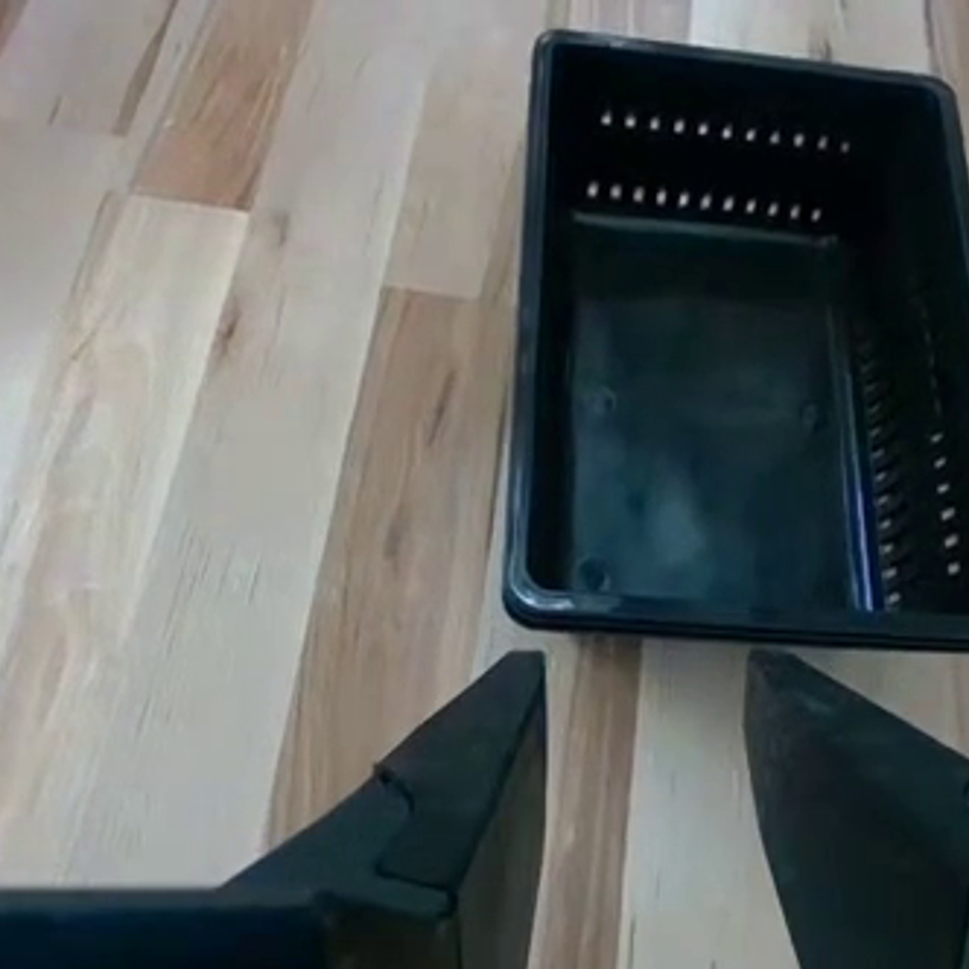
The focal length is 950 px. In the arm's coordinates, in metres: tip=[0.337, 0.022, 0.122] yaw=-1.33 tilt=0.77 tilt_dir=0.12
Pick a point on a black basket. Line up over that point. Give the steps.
Black basket: pixel (769, 491)
Where the gripper would land: (553, 831)
Gap right in the image ≈ 0.061 m
Gap up in the image ≈ 0.094 m
Image right, in the arm's axes = (cos(yaw), sin(yaw)) = (cos(-1.33), sin(-1.33)) = (0.238, -0.971)
Image up, in the arm's axes = (-sin(yaw), cos(yaw)) = (0.971, 0.238)
Move = gap right × image right + gap up × image up = 0.061 × (0.238, -0.971) + 0.094 × (0.971, 0.238) = (0.106, -0.037) m
Target = tip + move = (0.337, 0.022) + (0.106, -0.037) = (0.443, -0.015) m
Distance to move = √(0.106² + (-0.037)²) = 0.112 m
Lined up to begin with (within 0.02 m)? 0.112 ≥ 0.02, so no
